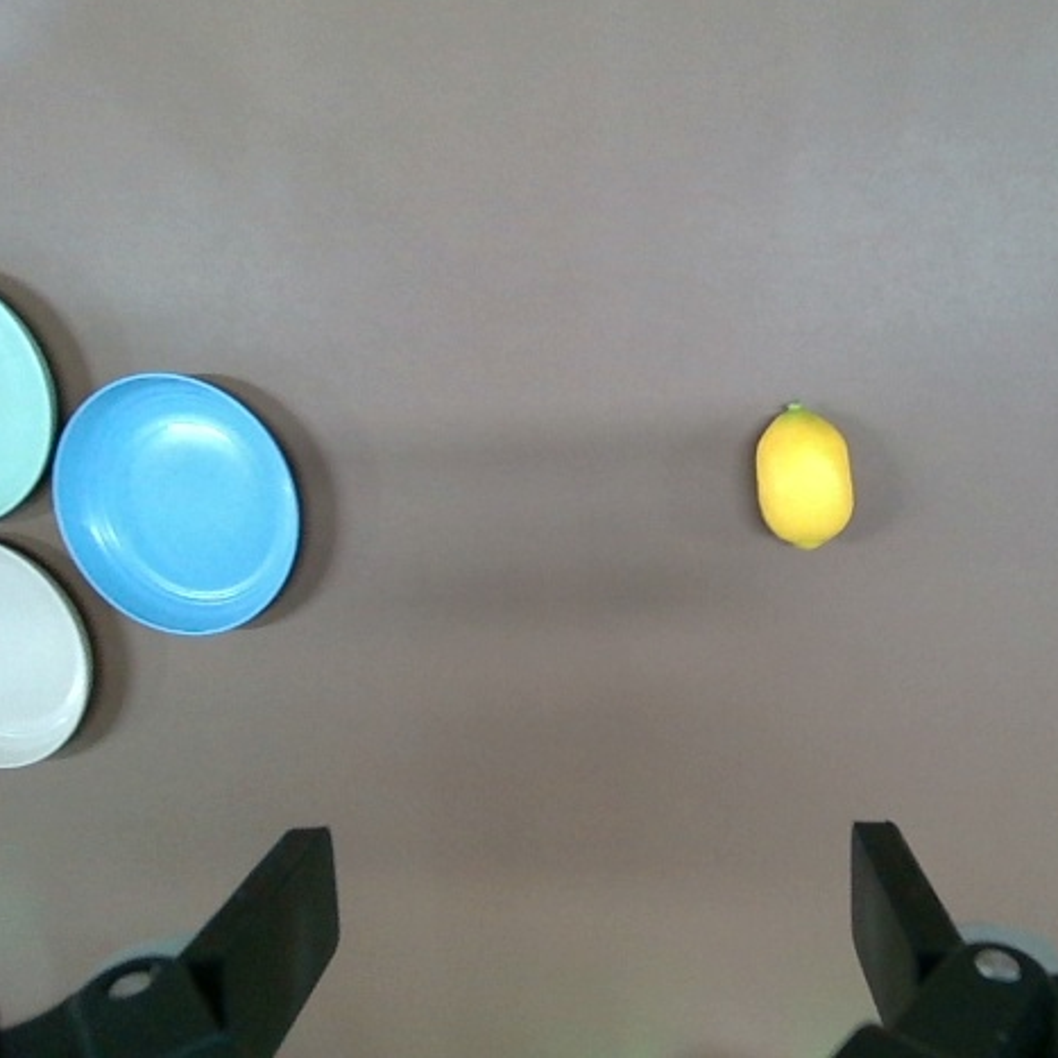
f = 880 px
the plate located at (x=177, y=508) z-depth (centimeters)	66
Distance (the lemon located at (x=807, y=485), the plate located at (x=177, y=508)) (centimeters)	47
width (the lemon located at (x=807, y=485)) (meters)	0.06
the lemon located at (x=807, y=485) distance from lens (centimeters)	53
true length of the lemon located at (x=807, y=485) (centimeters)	9
